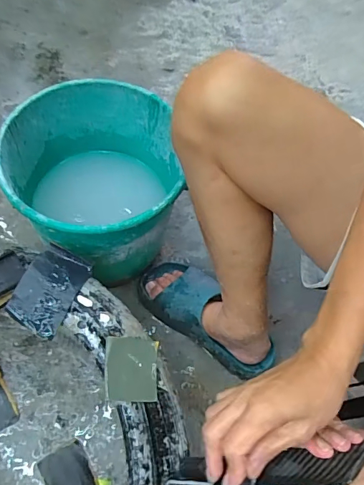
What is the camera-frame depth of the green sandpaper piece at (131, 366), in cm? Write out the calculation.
Opposite edges: (131, 336), (131, 403)
Real span across the view ≈ 7.6 cm
Apparent span = 403 - 336 = 67 px
Focal length ≈ 400 px
Distance = focal length * real span / apparent span = 400 * 7.6 / 67 = 45.4 cm
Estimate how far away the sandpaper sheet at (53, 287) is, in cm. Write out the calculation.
Opposite edges: (69, 254), (25, 327)
Real span across the view ≈ 10.8 cm
Apparent span = sqrt((69 - 25)^2 + (327 - 254)^2) = 85 px
Distance = focal length * real span / apparent span = 400 * 10.8 / 85 = 50.8 cm
